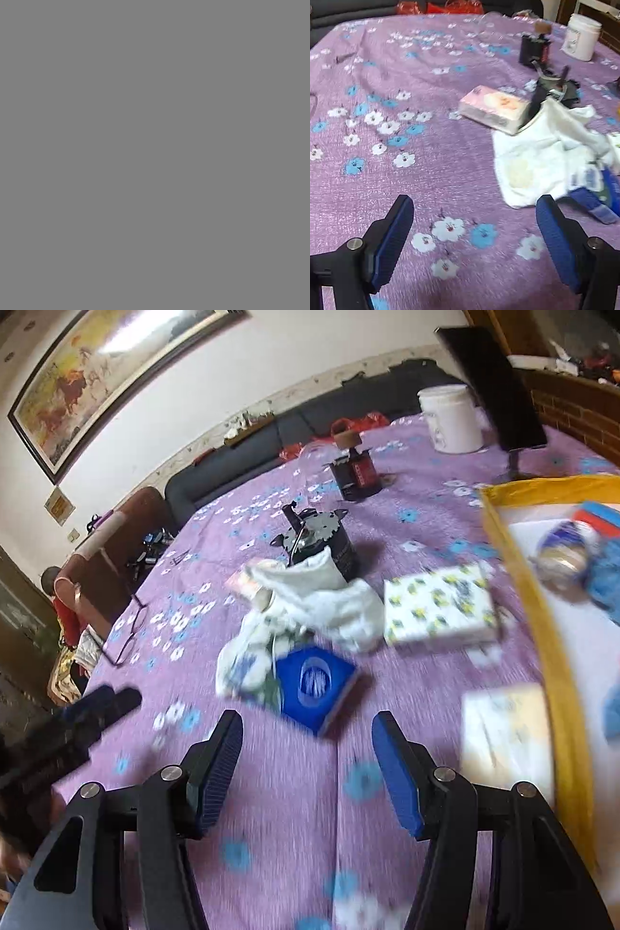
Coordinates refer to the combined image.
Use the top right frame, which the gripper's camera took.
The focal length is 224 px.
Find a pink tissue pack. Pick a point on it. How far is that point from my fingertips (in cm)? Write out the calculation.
Where the fingertips would meet: pixel (474, 197), depth ≈ 13.1 cm
Pink tissue pack: pixel (494, 107), depth ≈ 26.0 cm
Forward = object depth − fingertip depth = 26.0 − 13.1 = 12.9 cm
Right of the fingertips ≈ 2.3 cm
Down from the fingertips ≈ -7.2 cm
Straight-line distance = √(forward² + right² + down²) = √(12.9² + 2.3² + (-7.2)²) = 15.0 cm
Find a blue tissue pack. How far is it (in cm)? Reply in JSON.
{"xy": [596, 200], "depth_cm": 16.9}
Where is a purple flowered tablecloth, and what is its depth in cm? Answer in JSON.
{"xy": [367, 185], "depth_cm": 19.1}
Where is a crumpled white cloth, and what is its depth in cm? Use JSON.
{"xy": [549, 149], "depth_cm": 22.4}
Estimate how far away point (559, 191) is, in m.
0.188
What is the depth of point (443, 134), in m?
0.255
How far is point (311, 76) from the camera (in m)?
0.312
